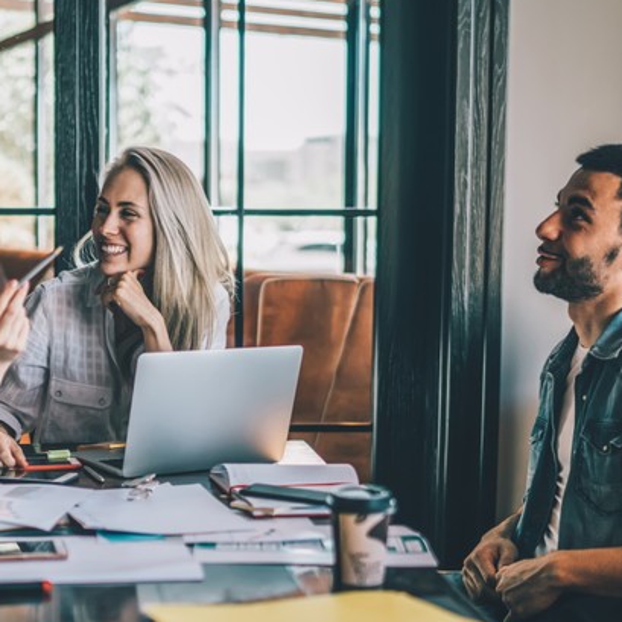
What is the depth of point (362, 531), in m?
1.258
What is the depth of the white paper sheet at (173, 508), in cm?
155.2
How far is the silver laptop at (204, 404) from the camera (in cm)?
184.9
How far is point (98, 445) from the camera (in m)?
2.053
